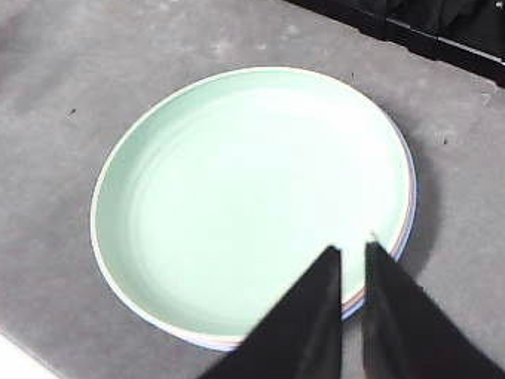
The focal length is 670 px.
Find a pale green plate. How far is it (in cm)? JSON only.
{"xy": [260, 167], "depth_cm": 47.3}
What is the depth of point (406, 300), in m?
0.098
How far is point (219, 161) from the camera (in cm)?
47.9
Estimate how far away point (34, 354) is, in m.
0.426
